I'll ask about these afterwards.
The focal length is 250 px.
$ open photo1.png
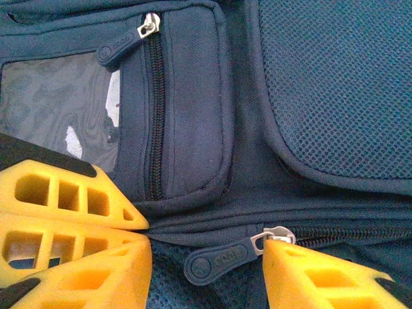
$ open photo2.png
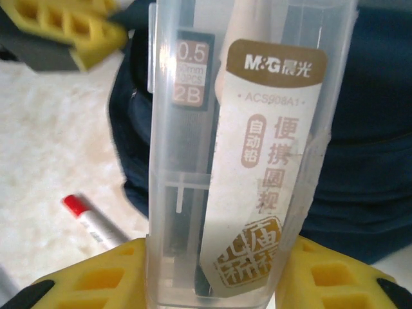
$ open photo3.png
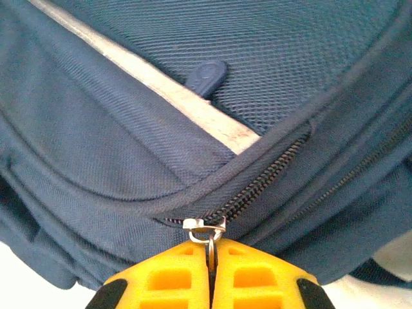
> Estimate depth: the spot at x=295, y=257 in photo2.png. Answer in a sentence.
The depth at the spot at x=295, y=257 in photo2.png is 0.074 m.
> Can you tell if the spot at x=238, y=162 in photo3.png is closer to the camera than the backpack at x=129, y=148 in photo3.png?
yes
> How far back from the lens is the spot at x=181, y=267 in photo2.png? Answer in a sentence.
The distance from the camera to the spot at x=181, y=267 in photo2.png is 0.070 m.
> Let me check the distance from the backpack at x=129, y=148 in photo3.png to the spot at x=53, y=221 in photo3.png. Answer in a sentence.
The Euclidean distance from the backpack at x=129, y=148 in photo3.png to the spot at x=53, y=221 in photo3.png measures 0.055 m.
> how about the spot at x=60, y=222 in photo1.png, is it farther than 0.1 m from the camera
no
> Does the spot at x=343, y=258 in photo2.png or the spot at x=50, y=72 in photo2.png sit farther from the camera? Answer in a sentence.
Ranking the spot at x=343, y=258 in photo2.png and the spot at x=50, y=72 in photo2.png by depth, the farther comes out as the spot at x=50, y=72 in photo2.png.
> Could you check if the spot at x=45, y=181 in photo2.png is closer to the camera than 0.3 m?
no
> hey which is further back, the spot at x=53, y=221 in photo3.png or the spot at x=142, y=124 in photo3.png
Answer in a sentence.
Between the spot at x=53, y=221 in photo3.png and the spot at x=142, y=124 in photo3.png, the greater distance from the camera belongs to the spot at x=53, y=221 in photo3.png.
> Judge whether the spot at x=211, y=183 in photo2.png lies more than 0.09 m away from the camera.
no
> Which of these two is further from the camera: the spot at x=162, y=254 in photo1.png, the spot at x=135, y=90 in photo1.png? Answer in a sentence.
Between the spot at x=162, y=254 in photo1.png and the spot at x=135, y=90 in photo1.png, the more distant from the lens is the spot at x=135, y=90 in photo1.png.
